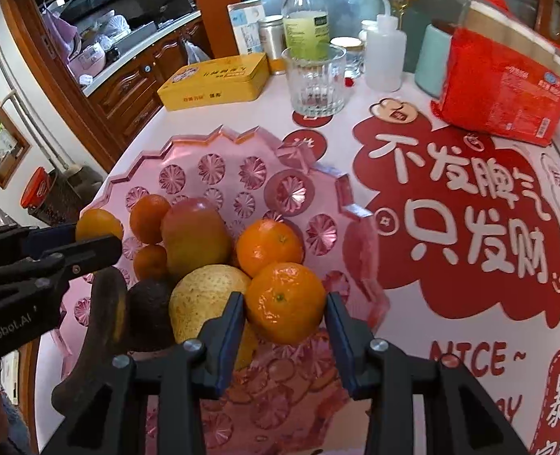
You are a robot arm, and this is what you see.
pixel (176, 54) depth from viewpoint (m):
1.180
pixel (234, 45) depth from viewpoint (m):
0.402
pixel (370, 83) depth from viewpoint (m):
0.331
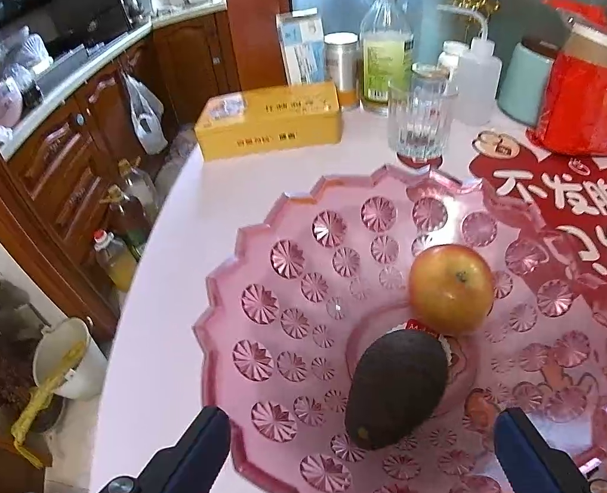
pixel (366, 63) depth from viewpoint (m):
0.456
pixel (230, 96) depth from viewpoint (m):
0.497
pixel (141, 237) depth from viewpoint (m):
1.354
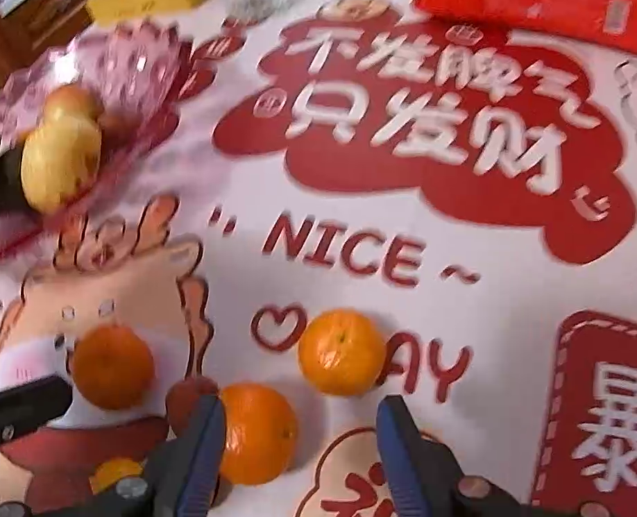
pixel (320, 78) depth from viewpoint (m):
0.341
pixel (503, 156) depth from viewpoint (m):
0.274
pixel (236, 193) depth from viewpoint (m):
0.279
